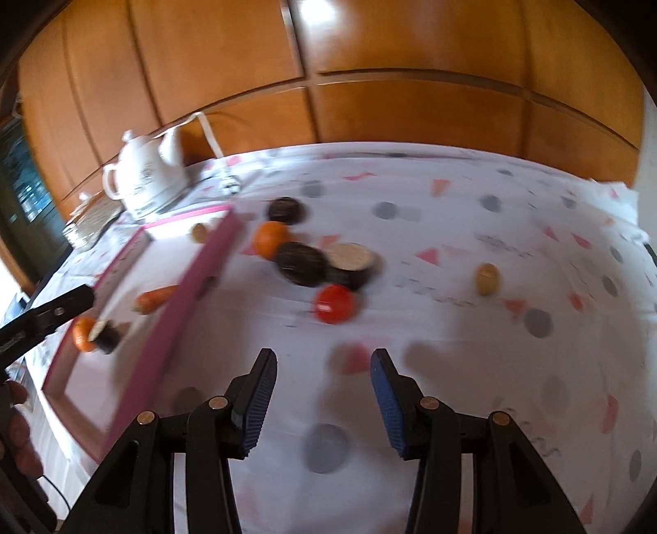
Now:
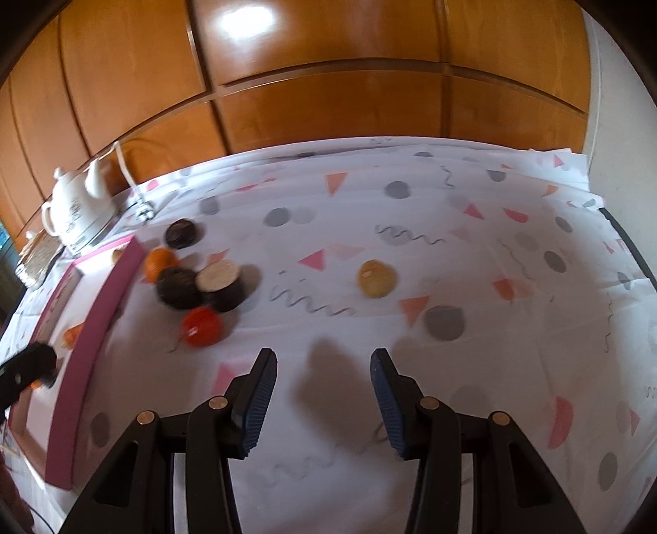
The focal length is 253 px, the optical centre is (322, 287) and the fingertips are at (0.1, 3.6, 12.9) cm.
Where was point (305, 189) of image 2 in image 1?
[409, 188]
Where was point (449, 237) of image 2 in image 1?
[533, 252]
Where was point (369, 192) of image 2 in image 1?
[467, 201]
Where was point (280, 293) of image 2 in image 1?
[405, 282]
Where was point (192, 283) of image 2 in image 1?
[319, 260]
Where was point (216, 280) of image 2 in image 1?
[346, 260]
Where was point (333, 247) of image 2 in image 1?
[443, 247]
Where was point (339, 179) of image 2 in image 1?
[442, 185]
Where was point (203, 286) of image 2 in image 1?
[337, 264]
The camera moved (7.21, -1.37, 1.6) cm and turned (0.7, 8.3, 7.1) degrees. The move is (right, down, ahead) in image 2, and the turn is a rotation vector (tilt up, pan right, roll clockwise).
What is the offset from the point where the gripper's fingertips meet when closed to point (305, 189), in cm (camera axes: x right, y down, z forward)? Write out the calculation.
Same point in image 1: (409, 188)
Lens distortion: too large to triangulate
Estimated depth ≈ 27.7 cm
Right of the camera ≈ -2.0 cm
Down from the camera ≈ -11.3 cm
From the fingertips = (right, down, depth) - fingertips = (-2.0, -11.3, 27.7) - (0.1, 3.6, 12.9) = (-2.1, -14.9, 14.8) cm
Is that point where the fingertips would close? no
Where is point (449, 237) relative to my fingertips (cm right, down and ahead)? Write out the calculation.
Same point in image 1: (533, 252)
Lens distortion: too large to triangulate
Estimated depth ≈ 21.8 cm
Right of the camera ≈ 12.1 cm
Down from the camera ≈ -4.8 cm
From the fingertips = (right, down, depth) - fingertips = (12.1, -4.8, 21.8) - (0.1, 3.6, 12.9) = (12.0, -8.4, 8.9) cm
Is that point where the fingertips would close? no
